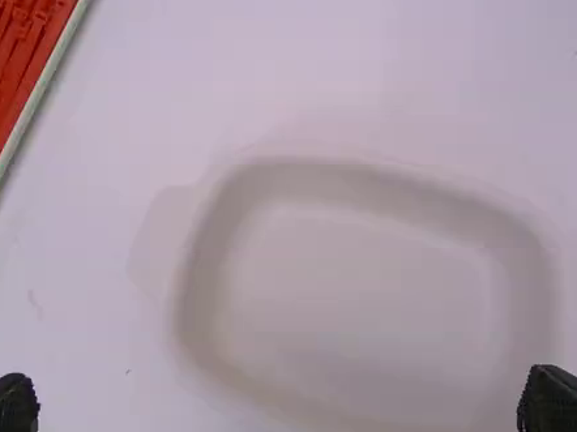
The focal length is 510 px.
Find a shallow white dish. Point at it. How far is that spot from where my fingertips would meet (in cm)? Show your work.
Where the fingertips would meet: pixel (280, 399), depth ≈ 9.5 cm
Shallow white dish: pixel (367, 304), depth ≈ 28.3 cm
Ahead = object depth - fingertip depth = 28.3 - 9.5 = 18.8 cm
Right of the fingertips ≈ 4.9 cm
Down from the fingertips ≈ 1.6 cm
Straight-line distance = sqrt(ahead^2 + right^2 + down^2) = sqrt(18.8^2 + 4.9^2 + 1.6^2) = 19.5 cm
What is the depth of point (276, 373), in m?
0.27
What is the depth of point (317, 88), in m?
0.34
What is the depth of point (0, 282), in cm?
30.5
